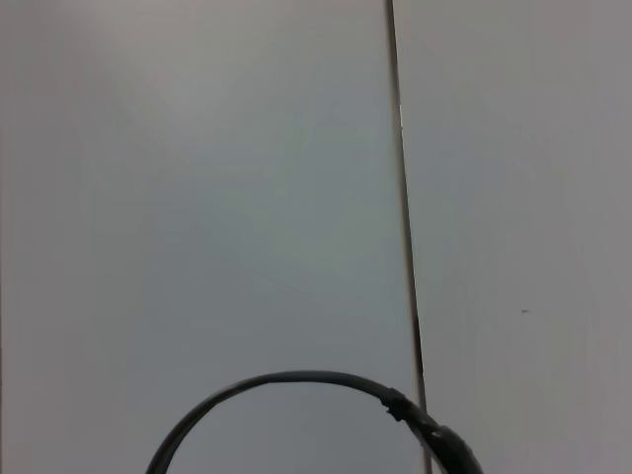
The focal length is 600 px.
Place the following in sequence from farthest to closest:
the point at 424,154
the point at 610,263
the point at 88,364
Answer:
the point at 88,364
the point at 424,154
the point at 610,263

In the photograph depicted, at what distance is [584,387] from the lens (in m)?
0.405

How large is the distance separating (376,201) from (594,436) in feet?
0.723

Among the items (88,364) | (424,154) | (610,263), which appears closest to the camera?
(610,263)

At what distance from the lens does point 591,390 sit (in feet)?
1.326

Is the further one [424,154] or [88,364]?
[88,364]

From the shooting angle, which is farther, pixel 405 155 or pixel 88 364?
pixel 88 364

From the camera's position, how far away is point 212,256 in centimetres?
50.0

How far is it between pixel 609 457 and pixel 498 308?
4.65 inches

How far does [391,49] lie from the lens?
470mm

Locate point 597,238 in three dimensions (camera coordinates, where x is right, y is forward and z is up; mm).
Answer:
(187, 411, 0)

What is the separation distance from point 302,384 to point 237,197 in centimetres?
16.2

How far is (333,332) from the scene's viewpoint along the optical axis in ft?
1.517

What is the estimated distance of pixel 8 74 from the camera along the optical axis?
0.585 metres

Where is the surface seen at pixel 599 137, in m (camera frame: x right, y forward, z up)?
(0.191, 0.416, 0.069)

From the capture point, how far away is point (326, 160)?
477 mm

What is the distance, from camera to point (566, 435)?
1.333ft

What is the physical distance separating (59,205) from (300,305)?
9.87 inches

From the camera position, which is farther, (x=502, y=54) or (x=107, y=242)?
(x=107, y=242)

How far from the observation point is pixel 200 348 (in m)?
0.496

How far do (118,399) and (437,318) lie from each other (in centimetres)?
28.2

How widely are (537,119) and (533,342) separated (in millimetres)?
157

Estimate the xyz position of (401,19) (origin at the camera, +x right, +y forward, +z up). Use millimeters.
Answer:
(61, 469, 171)
